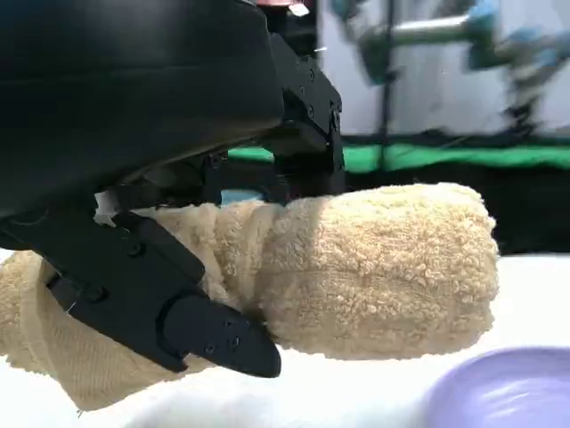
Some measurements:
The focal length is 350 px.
**Along the viewing direction, how far away is the lilac plate at <508, 392>? Answer in a sentence.**
The camera is separated from the lilac plate at <508, 392> by 0.199 m.

**What's the depth of the spot at <548, 388> in this frame? Answer in a sentence.**
The z-distance from the camera to the spot at <548, 388> is 0.201 m.

**Can you measure the lilac plate at <508, 392> to the spot at <253, 384>? Answer in a sentence.**
The actual distance between the lilac plate at <508, 392> and the spot at <253, 384> is close to 0.151 m.

**How far is the spot at <521, 162> from where the picture was taken? Answer in a sentence.**
The depth of the spot at <521, 162> is 0.674 m.

**Is it the case that the spot at <443, 387> lies farther from the camera than the spot at <253, 384>?**
nope

**Estimate how far from the lens the spot at <297, 306> is. Answer in a sentence.**
In camera coordinates, the spot at <297, 306> has a depth of 0.108 m.

**I'd like the distance from the camera to the spot at <533, 198>. Answer in a sentence.**
Measured from the camera, the spot at <533, 198> is 0.663 m away.

**What's the range from the camera to the spot at <366, 376>? Answer in a sentence.**
In camera coordinates, the spot at <366, 376> has a depth of 0.228 m.

